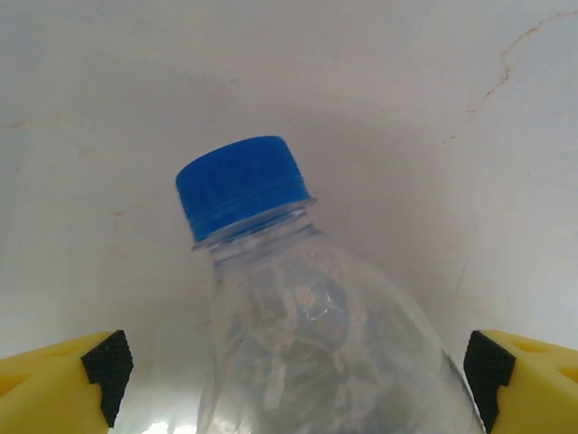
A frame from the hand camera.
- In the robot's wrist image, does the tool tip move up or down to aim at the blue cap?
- To line up on the blue cap, the camera view shows the gripper should go up.
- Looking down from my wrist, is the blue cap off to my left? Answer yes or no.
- yes
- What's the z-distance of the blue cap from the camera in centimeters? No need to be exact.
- The depth of the blue cap is 8 centimeters.
